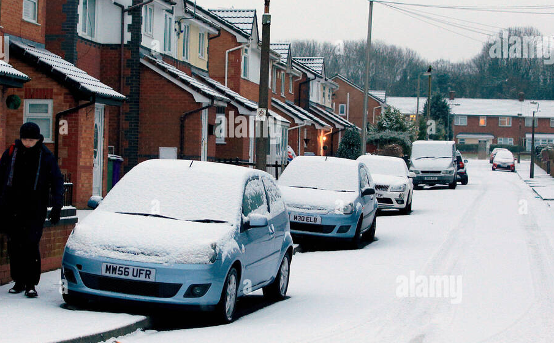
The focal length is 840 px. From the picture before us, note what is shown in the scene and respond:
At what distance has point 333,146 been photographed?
61438mm

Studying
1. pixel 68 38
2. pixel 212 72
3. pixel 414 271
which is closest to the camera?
pixel 414 271

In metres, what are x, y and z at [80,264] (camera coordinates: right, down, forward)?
(-1.94, 0.92, 8.24)

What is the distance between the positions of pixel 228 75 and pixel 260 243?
31163mm

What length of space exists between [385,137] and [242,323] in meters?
45.8

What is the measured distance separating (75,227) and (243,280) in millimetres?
1841

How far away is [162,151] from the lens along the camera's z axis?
2845 centimetres

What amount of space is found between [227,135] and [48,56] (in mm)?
12907

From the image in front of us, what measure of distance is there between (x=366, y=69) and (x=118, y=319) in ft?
96.4

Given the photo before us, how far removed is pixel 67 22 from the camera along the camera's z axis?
24.5 meters

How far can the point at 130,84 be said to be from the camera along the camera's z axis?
27.8 m

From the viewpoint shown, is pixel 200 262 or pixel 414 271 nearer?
pixel 200 262

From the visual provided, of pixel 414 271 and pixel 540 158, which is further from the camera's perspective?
pixel 540 158

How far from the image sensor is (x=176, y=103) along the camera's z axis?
28.4m

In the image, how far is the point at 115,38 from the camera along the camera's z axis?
89.6ft

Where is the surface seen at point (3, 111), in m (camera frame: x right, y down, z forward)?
(-6.11, -1.34, 18.56)

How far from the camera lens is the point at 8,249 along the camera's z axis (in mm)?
9310

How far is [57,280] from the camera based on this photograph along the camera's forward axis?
10.4 metres

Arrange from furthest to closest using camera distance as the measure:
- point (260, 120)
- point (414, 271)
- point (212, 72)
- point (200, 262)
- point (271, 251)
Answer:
point (212, 72), point (260, 120), point (414, 271), point (271, 251), point (200, 262)

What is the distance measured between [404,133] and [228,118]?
24000 millimetres

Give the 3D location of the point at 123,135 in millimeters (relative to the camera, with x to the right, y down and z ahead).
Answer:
(-5227, -1230, 28398)

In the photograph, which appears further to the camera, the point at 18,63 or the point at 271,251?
the point at 18,63

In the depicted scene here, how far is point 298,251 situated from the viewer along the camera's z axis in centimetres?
1607
